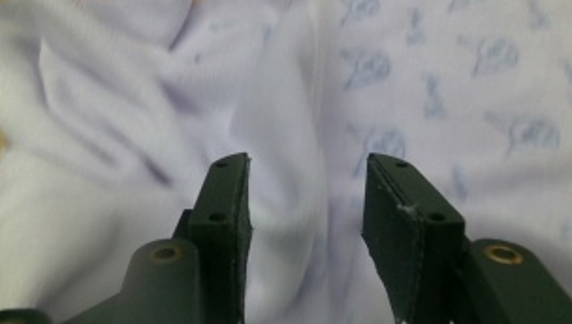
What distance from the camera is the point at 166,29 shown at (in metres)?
0.266

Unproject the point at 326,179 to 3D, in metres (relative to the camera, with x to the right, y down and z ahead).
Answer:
(0.017, 0.008, 0.176)

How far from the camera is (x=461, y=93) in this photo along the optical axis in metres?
0.197

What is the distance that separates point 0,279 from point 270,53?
0.549 ft

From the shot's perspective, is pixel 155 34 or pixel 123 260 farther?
pixel 155 34

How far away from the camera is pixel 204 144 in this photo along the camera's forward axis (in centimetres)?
21.4

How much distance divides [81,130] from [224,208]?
0.178 metres

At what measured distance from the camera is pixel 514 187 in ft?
0.547

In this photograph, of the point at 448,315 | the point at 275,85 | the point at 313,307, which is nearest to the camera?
the point at 448,315

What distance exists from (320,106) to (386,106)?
0.107 ft

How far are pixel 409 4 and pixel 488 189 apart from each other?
121 mm

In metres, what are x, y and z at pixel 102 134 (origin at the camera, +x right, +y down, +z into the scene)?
(-0.101, -0.015, 0.221)

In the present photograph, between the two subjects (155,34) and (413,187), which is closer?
(413,187)

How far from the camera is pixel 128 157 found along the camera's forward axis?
0.211 metres

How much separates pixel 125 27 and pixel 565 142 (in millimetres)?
255

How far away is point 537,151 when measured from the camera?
17.1 centimetres

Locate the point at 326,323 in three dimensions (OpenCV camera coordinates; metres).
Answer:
(0.015, 0.060, 0.153)

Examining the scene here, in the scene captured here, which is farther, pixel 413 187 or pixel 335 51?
pixel 335 51

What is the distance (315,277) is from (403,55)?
127 mm

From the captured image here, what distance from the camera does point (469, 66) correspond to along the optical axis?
0.204m

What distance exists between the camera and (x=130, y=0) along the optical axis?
27.3cm

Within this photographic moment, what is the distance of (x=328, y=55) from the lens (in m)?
0.225

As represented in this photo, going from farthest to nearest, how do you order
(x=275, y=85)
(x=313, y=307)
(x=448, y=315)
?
(x=275, y=85), (x=313, y=307), (x=448, y=315)
